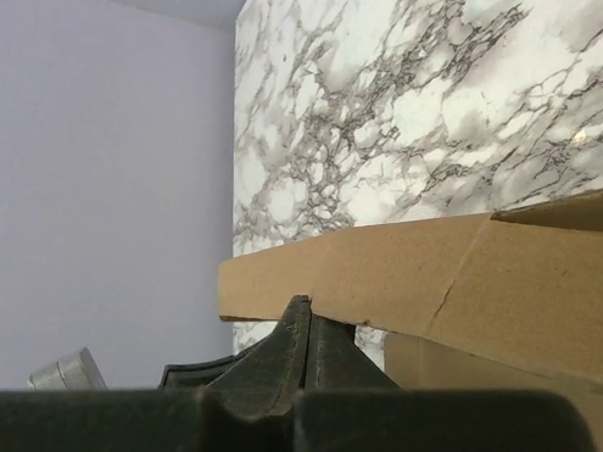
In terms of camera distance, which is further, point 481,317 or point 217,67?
point 217,67

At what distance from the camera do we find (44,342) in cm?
64.6

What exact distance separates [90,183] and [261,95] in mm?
278

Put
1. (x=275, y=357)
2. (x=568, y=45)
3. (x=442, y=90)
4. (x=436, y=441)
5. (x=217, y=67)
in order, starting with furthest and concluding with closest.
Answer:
(x=217, y=67) → (x=442, y=90) → (x=568, y=45) → (x=275, y=357) → (x=436, y=441)

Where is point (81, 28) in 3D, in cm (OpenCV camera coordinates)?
(-32.8, -29.3, 74.4)

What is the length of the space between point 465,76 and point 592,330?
241 mm

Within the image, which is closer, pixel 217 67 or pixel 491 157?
pixel 491 157

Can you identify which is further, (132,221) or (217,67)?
(217,67)

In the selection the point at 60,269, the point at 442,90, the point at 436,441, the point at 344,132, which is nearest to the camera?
the point at 436,441

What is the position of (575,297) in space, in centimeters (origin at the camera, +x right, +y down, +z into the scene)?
(5.6, 1.5, 9.4)

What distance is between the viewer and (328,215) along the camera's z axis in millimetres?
453

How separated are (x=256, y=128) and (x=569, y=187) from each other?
50.1cm

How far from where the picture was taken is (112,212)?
712 mm

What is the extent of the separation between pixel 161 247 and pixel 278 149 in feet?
0.866

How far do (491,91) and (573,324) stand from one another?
8.48 inches

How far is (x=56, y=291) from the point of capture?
0.664 m

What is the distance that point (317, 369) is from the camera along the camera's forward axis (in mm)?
88

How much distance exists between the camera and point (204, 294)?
0.744 meters

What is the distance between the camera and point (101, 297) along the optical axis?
0.685 m

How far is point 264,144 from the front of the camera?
63.4 centimetres

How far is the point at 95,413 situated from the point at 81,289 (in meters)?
0.710

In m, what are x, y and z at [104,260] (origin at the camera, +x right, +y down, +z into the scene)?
(-0.279, 0.049, 0.695)

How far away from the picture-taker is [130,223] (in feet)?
2.363
